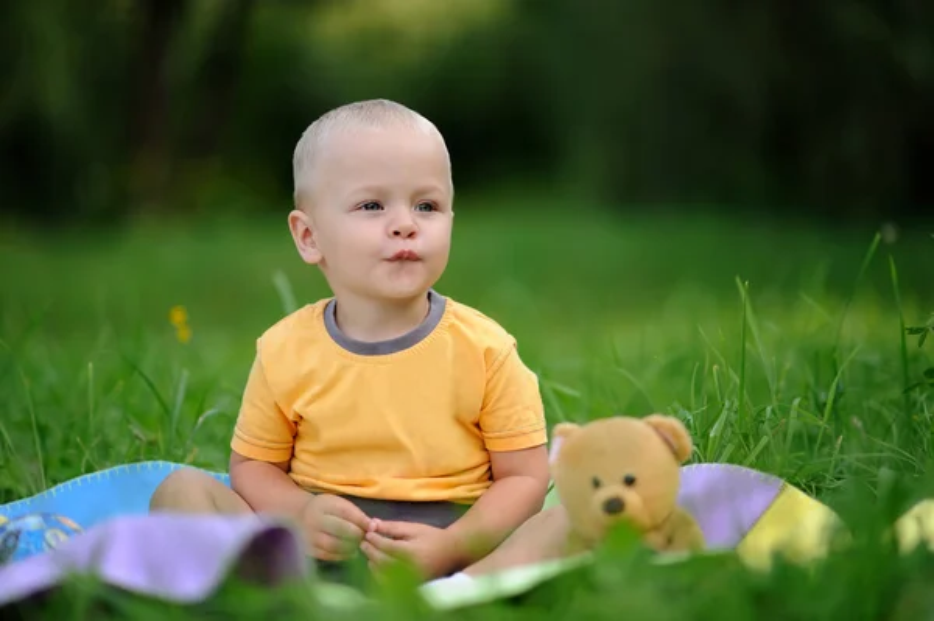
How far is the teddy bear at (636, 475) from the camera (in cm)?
272.3
